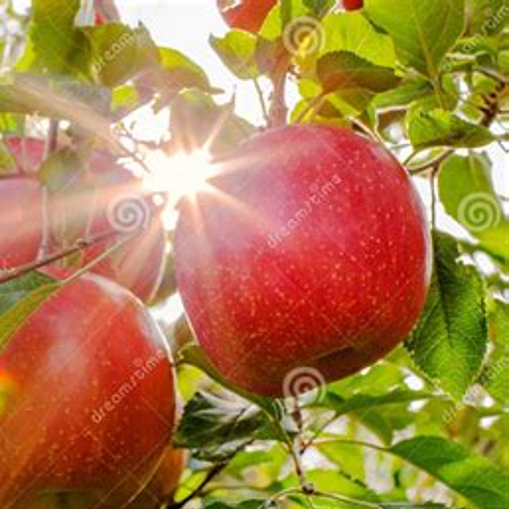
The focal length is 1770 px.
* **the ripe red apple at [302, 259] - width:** 3.2 in.
